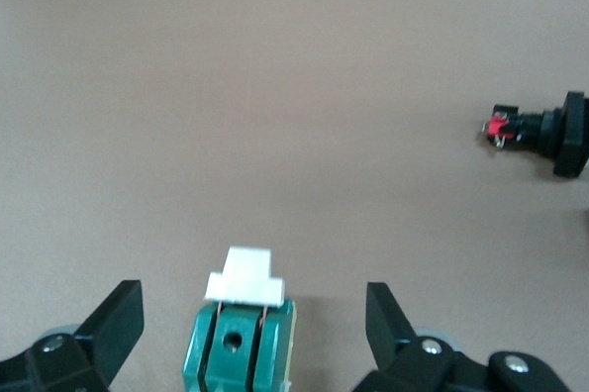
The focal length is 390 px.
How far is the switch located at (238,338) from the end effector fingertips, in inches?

1.1 in

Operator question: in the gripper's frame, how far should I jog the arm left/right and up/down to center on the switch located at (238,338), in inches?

left: 0.3 in / down: 0.9 in

